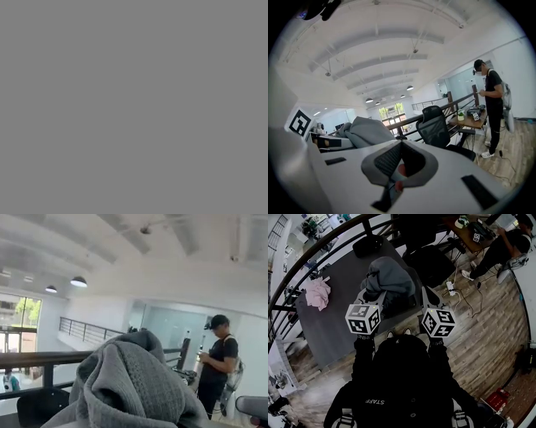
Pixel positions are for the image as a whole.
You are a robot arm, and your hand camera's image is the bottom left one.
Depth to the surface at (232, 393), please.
1.06 metres.
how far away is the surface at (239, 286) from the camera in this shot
2.60 metres.
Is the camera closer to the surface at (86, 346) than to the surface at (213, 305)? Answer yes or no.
No.
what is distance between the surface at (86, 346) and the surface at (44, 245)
4.11 metres.
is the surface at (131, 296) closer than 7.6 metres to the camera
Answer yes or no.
Yes.
